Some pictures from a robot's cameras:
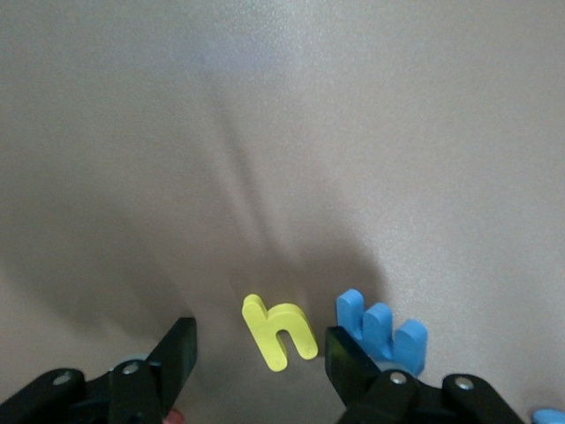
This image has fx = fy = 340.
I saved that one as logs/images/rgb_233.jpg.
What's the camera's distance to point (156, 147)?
Roughly 13.7cm
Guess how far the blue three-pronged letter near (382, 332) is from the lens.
Roughly 12.4cm
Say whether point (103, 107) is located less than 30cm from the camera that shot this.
Yes
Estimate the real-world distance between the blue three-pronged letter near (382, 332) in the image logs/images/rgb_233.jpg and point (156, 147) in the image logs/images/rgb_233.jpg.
Roughly 11.3cm
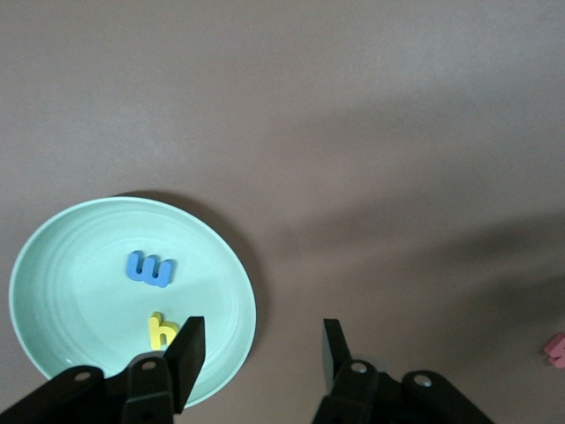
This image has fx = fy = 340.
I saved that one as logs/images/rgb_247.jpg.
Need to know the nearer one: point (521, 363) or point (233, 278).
Point (233, 278)
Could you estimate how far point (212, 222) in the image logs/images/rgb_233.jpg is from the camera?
Roughly 14.2cm
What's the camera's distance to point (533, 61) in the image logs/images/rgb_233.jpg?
Roughly 13.2cm
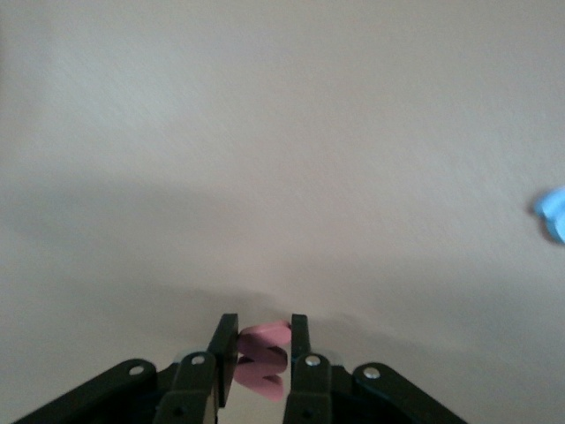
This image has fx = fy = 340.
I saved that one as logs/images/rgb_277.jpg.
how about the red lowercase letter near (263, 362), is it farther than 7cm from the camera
Yes
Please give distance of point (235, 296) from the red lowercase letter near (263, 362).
Roughly 5.3cm
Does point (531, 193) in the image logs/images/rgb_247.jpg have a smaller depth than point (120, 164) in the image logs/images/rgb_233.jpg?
No
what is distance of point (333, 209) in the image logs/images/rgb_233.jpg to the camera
Roughly 14.2cm
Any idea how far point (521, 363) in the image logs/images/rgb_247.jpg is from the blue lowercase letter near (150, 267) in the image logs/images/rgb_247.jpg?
Roughly 37.1cm
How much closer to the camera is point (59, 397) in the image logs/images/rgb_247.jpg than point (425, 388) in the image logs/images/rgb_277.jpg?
9.7cm
